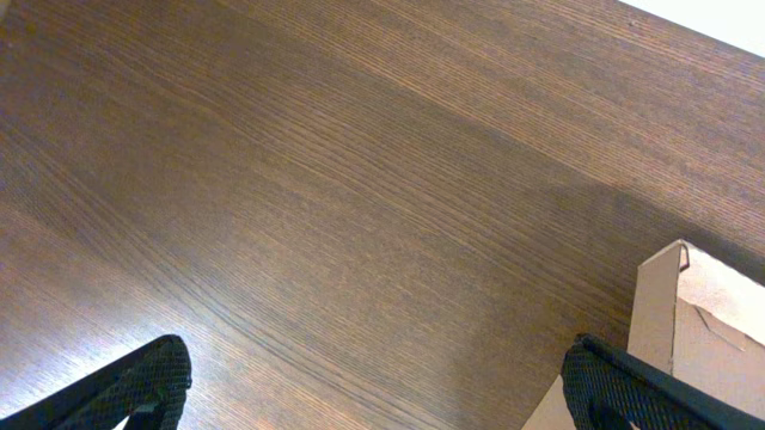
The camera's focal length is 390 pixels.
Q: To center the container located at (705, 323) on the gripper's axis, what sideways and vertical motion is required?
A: 251 mm to the right and 134 mm down
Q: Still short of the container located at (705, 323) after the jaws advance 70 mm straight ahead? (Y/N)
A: Y
